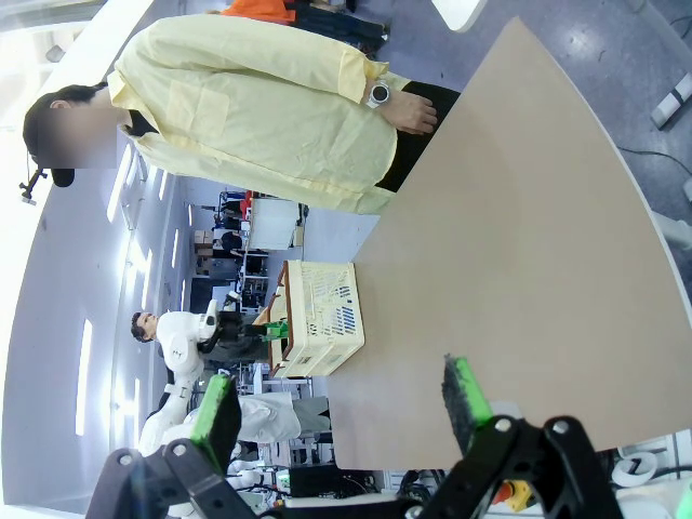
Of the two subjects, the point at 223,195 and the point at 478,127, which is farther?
the point at 223,195

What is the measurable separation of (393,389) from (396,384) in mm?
22

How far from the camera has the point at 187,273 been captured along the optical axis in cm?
523.1

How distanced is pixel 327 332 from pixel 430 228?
0.361 m

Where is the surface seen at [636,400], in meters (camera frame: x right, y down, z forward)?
(0.289, 0.126, 0.294)

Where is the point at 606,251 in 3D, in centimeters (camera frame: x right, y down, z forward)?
(28.2, -2.2, 35.4)

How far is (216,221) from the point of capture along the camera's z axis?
4996 mm

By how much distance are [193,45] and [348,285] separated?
0.673 metres

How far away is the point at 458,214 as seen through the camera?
645 mm

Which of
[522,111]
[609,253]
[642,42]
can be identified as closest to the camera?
[609,253]

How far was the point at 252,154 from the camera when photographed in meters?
0.752

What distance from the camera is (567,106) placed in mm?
404

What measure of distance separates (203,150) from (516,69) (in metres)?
0.598

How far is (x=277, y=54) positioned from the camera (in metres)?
0.627

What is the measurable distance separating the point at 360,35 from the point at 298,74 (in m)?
2.199

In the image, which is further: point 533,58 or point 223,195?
point 223,195

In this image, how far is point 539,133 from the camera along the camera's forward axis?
1.500 feet

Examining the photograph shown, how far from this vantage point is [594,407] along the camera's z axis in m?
0.346

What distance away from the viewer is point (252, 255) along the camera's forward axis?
508.7 centimetres

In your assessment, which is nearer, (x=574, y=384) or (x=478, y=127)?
(x=574, y=384)

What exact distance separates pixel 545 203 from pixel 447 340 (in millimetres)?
302

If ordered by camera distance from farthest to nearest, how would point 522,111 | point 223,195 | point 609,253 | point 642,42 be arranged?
point 223,195
point 642,42
point 522,111
point 609,253

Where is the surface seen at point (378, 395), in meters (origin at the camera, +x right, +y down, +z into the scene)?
(0.094, 0.299, 0.923)
